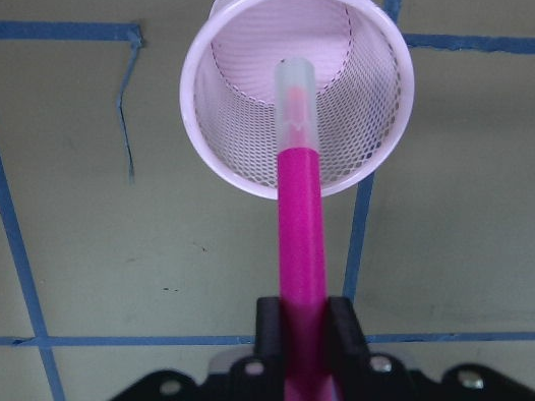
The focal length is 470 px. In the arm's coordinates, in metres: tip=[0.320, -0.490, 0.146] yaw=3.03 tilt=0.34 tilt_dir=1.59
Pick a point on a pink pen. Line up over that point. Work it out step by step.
Pink pen: pixel (300, 208)
Going straight down, the gripper lands at: (303, 327)
Offset right in the image ≈ 0.001 m
Offset up in the image ≈ 0.037 m
Image right, in the arm's axes = (cos(yaw), sin(yaw)) = (cos(3.03), sin(3.03)) = (-0.994, 0.111)
Image up, in the arm's axes = (-sin(yaw), cos(yaw)) = (-0.111, -0.994)
Move = offset right × image right + offset up × image up = 0.001 × (-0.994, 0.111) + 0.037 × (-0.111, -0.994) = (-0.005, -0.037) m
Target = tip + move = (0.320, -0.490) + (-0.005, -0.037) = (0.315, -0.527) m
Distance to move = √((-0.005)² + (-0.037)²) = 0.037 m
Lined up before the move (within 0.02 m)? 0.037 ≥ 0.02, so no
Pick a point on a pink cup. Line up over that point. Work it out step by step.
Pink cup: pixel (374, 115)
Going straight down, the gripper lands at: (303, 327)
Offset right in the image ≈ 0.041 m
Offset up in the image ≈ 0.046 m
Image right, in the arm's axes = (cos(yaw), sin(yaw)) = (cos(3.03), sin(3.03)) = (-0.994, 0.111)
Image up, in the arm's axes = (-sin(yaw), cos(yaw)) = (-0.111, -0.994)
Move = offset right × image right + offset up × image up = 0.041 × (-0.994, 0.111) + 0.046 × (-0.111, -0.994) = (-0.046, -0.041) m
Target = tip + move = (0.320, -0.490) + (-0.046, -0.041) = (0.274, -0.531) m
Distance to move = √((-0.046)² + (-0.041)²) = 0.062 m
Lined up before the move (within 0.02 m)? 0.062 ≥ 0.02, so no
